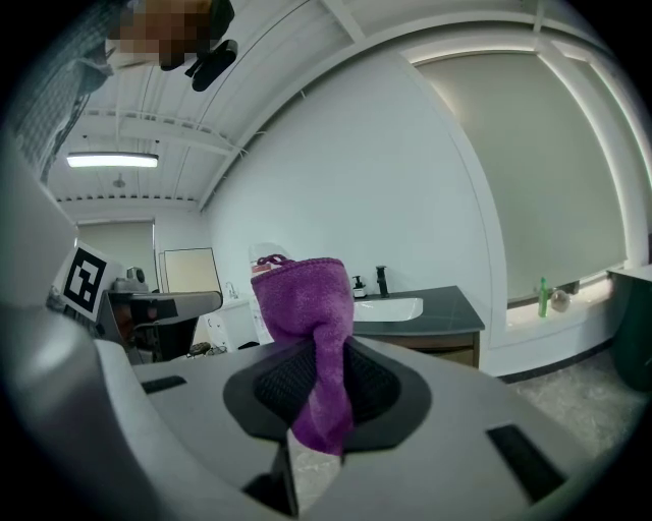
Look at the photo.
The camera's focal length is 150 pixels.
Please tell me the depth of the purple cloth at (x=305, y=335) as seen from the camera. In inches, please.
About 3.8 in
Depth-wise, the surface at (x=295, y=189) or the surface at (x=238, y=200): which comes first?
The surface at (x=295, y=189)
So which is further, the surface at (x=294, y=189) or the surface at (x=417, y=302)?
The surface at (x=294, y=189)
For this image, is the camera closer to the surface at (x=423, y=204) or not, when compared with the surface at (x=312, y=139)?
Yes
how far between the purple cloth at (x=305, y=335) and the surface at (x=423, y=204)
In inches, please.
About 36.5 in
Compute the norm of the vector from the surface at (x=294, y=189) to the surface at (x=238, y=200). In inches, please.
About 42.7 in
